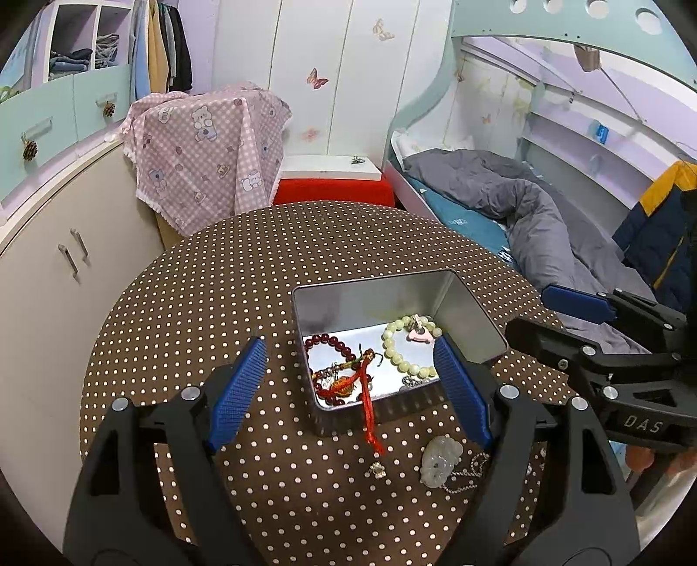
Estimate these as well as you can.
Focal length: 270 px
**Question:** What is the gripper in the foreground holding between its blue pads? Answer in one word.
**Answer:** Nothing

**Question:** How far is the spot at pixel column 441, row 262 from the pink checked cloth at column 205, row 153 in millimeters?
**Answer:** Roughly 843mm

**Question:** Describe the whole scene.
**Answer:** The photo shows a bedroom with pale wooden walls, a bed with grey bedding, and cabinets and shelves with clothes. In the middle is a round table with a brown polka-dot cover, where a metal tray holds beaded bracelets and other jewellery. Black gripper arms with blue pads reach in from the front and the right.

**Question:** Estimate the distance that separates the silver tin at column 468, row 311 and the brown desk at column 244, row 270. (Unit: millimeters)
**Answer:** Roughly 233mm

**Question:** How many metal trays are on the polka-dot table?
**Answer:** There is one metal tray on the table.

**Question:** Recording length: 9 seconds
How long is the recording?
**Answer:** The recording is 9 seconds long.

**Question:** Is the pink checked cloth at column 205, row 153 nearer to the camera than the pink charm at column 421, row 334, or the other way round?
**Answer:** The pink charm

**Question:** Compute the depth of the silver tin at column 468, row 311 in camera coordinates. (Unit: millimeters)
**Answer:** Roughly 207mm

